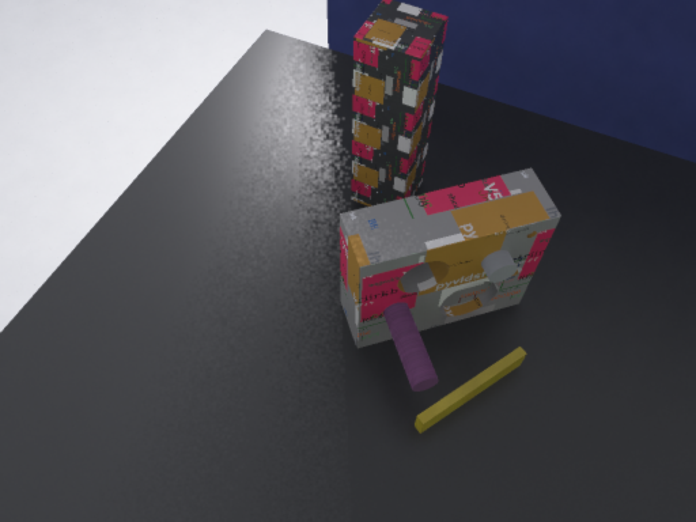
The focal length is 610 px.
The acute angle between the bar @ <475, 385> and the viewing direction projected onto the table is 56°.
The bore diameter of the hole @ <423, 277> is 42 mm.
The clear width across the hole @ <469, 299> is 54 mm.
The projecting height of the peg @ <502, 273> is 15 mm.
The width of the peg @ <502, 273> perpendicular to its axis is 23 mm.
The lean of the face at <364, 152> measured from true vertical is 0°.
